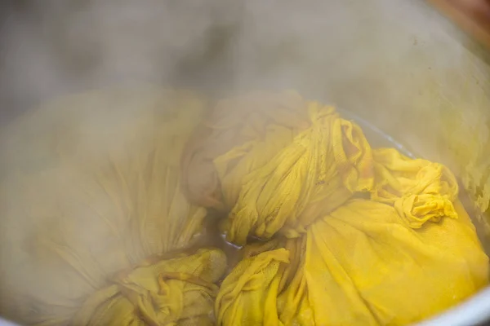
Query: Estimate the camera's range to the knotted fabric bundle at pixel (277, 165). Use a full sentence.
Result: Judging by eye, the knotted fabric bundle at pixel (277, 165) is 56.2 centimeters from the camera.
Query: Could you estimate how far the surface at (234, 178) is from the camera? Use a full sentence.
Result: Along the camera's viewing axis, the surface at (234, 178) is 56.7 centimeters out.
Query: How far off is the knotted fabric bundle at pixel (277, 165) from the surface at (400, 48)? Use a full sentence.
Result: The real-world distance between the surface at (400, 48) and the knotted fabric bundle at pixel (277, 165) is approximately 16.9 centimeters.
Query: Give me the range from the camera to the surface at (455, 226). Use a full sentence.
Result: Judging by eye, the surface at (455, 226) is 54.2 centimeters from the camera.
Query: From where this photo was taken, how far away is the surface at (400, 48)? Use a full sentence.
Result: The z-distance from the camera to the surface at (400, 48) is 62.0 centimeters.
